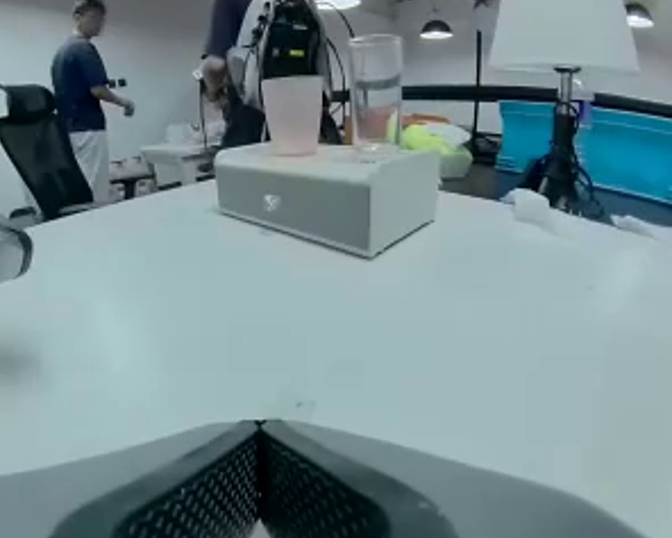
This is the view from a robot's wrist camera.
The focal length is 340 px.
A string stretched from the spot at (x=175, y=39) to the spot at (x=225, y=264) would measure 431 cm.
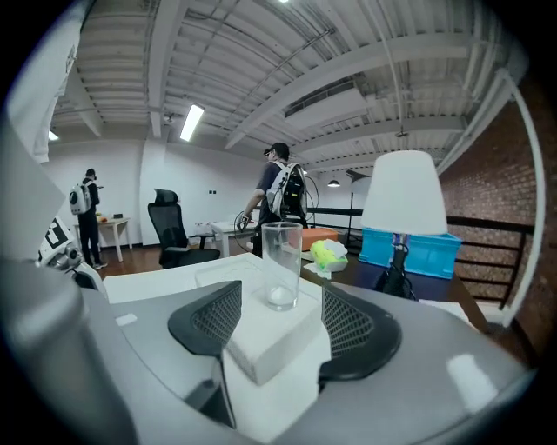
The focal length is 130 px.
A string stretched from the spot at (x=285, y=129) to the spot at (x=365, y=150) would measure 286 cm.
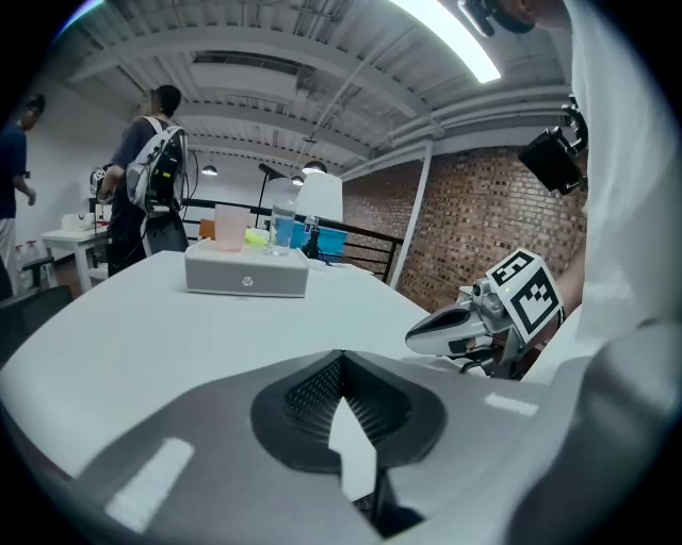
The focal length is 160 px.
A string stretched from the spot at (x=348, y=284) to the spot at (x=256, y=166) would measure 581 cm.
